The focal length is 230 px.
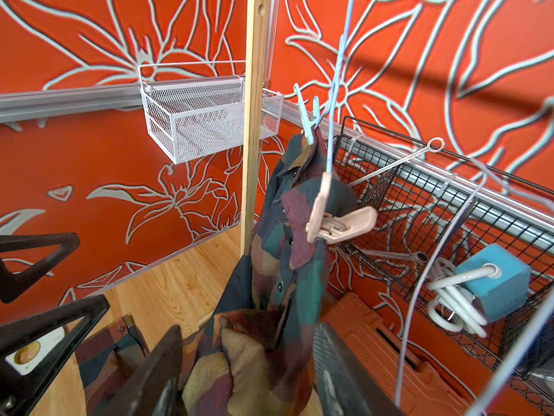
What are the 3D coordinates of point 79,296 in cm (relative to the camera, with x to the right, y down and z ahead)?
(-52.2, 21.9, 56.1)

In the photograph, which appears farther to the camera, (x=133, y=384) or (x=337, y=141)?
(x=337, y=141)

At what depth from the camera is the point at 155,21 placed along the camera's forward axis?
390 mm

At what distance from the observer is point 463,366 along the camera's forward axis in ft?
1.609

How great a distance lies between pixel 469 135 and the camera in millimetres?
363

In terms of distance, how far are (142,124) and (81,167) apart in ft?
0.470

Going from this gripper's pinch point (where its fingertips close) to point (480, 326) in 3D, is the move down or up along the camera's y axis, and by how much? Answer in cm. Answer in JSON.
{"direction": "down", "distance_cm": 5.8}

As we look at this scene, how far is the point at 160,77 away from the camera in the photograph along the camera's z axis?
44.1 cm

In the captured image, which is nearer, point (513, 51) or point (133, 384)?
point (133, 384)

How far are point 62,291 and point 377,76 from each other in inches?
32.18

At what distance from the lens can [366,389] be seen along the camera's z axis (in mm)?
67

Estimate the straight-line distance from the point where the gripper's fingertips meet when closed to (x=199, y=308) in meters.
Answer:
0.535

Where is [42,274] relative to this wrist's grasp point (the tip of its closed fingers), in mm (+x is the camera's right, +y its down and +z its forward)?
(-230, 15, 117)

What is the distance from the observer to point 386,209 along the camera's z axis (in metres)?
0.490

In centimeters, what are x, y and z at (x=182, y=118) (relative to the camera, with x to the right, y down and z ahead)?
(-15.1, -13.3, 35.1)

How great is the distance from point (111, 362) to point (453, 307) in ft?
1.818

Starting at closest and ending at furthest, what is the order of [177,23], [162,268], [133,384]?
1. [133,384]
2. [177,23]
3. [162,268]

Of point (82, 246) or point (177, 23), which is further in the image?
point (82, 246)

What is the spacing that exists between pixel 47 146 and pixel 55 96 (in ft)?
0.304

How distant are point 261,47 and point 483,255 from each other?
0.325 m

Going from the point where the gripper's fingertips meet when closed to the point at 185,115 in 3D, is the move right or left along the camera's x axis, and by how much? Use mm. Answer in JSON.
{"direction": "left", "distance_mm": 136}

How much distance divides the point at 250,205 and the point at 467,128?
1.117 feet

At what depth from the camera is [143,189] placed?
21.13 inches

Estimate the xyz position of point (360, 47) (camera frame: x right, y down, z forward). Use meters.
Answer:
(0.143, -0.261, 0.420)

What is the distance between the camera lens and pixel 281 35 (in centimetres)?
52.5

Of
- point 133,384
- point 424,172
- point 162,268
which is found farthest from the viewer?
point 162,268

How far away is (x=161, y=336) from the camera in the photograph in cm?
50.0
